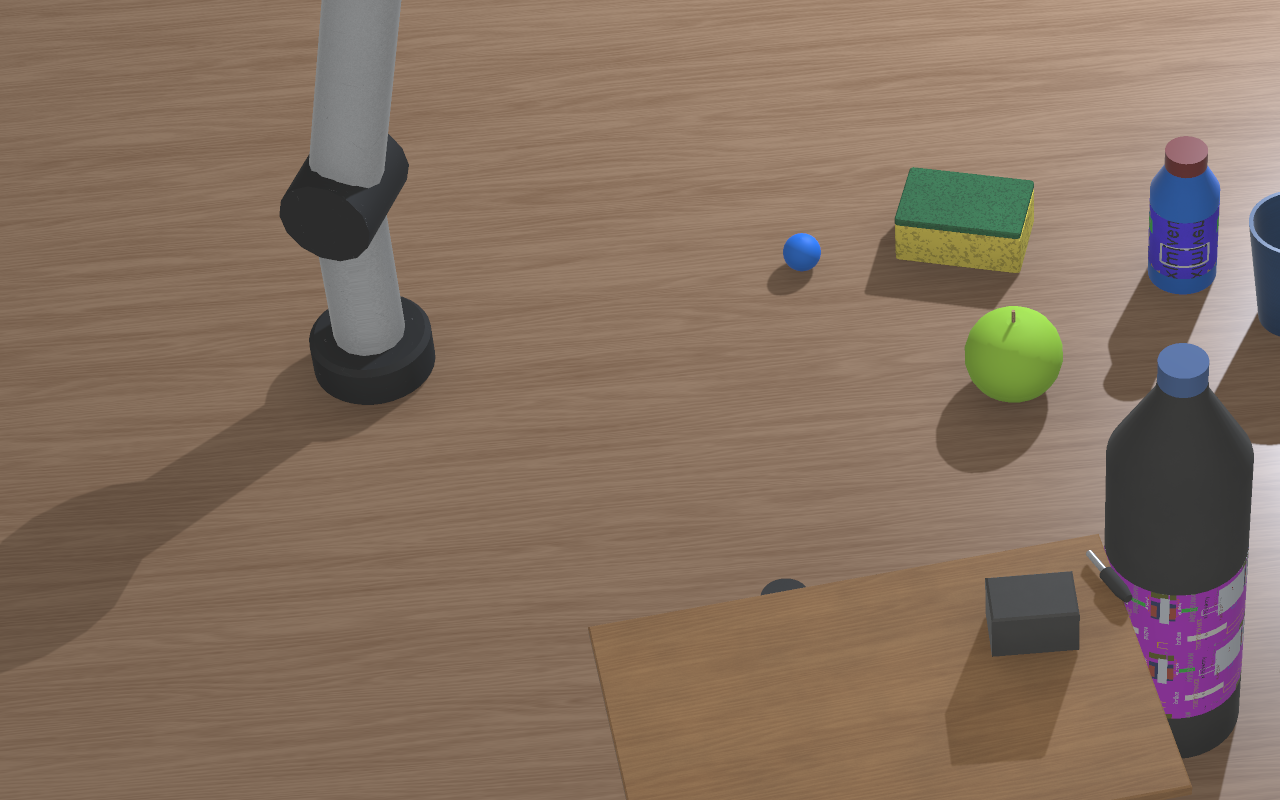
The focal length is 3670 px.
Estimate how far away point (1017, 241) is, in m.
2.64
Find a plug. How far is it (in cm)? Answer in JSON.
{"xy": [1111, 579], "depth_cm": 202.0}
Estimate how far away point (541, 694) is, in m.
2.41
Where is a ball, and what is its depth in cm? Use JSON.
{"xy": [801, 252], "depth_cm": 266.5}
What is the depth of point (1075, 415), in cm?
255.9
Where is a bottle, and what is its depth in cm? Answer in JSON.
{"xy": [1184, 543], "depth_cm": 219.4}
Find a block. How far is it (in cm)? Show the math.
Location: (1032, 613)
Edges: (986, 617), (1078, 610)
Apparent span = sqrt((1078 - 986)**2 + (617 - 610)**2) = 92 px
True span ~ 4.9 cm
Depth = focal length * true span / apparent span = 3670 * 4.9 / 92 = 195.5 cm
